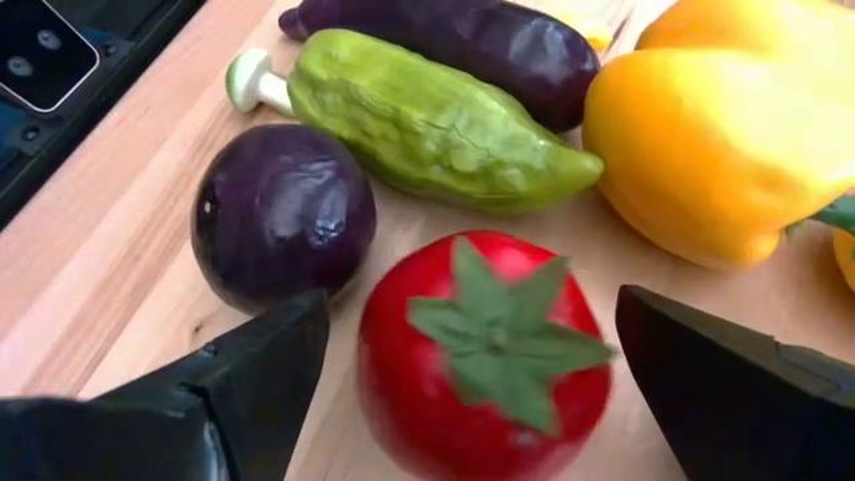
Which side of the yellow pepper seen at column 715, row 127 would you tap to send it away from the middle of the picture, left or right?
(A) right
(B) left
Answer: (B) left
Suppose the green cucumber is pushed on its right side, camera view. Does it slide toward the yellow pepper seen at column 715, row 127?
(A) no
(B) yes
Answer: (A) no
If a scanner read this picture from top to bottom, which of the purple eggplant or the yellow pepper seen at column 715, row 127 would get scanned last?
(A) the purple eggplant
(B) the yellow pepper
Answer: (B) the yellow pepper
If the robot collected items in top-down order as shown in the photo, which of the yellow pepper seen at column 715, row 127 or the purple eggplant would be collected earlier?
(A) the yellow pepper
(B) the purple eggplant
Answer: (B) the purple eggplant
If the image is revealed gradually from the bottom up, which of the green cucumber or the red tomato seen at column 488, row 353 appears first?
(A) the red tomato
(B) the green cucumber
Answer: (A) the red tomato
